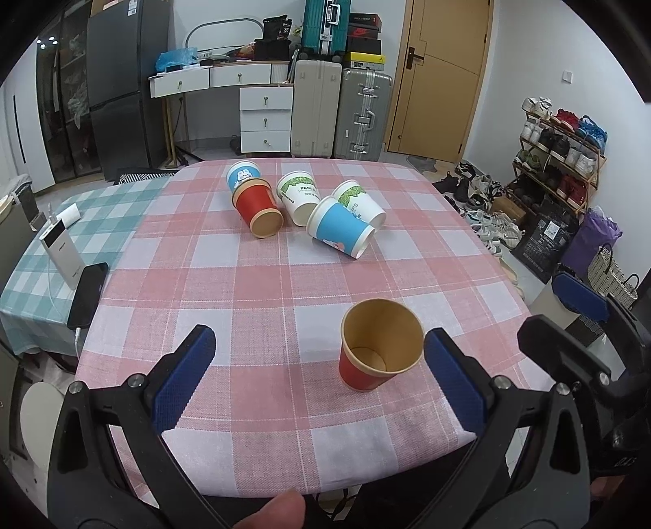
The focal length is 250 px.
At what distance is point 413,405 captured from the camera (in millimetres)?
221

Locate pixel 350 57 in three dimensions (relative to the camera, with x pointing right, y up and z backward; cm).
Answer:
(21.8, 136.1, -131.3)

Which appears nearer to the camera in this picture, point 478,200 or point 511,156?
point 478,200

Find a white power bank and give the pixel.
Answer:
(59, 254)

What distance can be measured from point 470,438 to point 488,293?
24.7cm

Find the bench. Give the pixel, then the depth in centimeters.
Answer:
[244, 285], 32.5 centimeters

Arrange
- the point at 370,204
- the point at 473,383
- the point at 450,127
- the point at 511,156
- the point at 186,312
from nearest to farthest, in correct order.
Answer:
the point at 473,383 → the point at 186,312 → the point at 370,204 → the point at 511,156 → the point at 450,127

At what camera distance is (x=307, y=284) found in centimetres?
33.7

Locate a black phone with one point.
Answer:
(87, 295)

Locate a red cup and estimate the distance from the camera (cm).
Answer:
[376, 349], 25.9 cm

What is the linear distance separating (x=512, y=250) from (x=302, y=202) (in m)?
1.522

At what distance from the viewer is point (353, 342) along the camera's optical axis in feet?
0.820

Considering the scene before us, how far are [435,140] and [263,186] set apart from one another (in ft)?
8.176

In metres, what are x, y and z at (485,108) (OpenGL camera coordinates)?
(1.784, 1.575, -1.893)

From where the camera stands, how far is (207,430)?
182mm

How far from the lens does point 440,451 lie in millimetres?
177

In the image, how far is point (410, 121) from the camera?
2.059 meters

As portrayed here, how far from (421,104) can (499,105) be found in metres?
0.891

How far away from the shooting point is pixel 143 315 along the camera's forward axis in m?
0.264

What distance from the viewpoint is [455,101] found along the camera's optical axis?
1917 mm

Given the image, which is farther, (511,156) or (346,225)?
(511,156)
